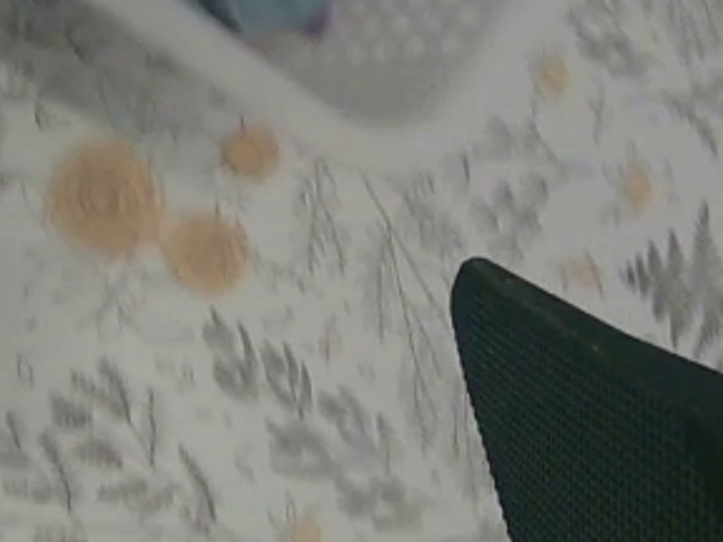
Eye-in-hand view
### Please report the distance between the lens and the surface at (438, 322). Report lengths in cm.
37.9 cm.

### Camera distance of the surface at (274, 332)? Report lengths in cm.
34.9 cm.

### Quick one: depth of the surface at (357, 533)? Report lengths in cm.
36.3 cm.

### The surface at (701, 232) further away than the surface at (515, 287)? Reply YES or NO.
YES.

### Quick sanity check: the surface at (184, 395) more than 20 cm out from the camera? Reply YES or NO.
YES.

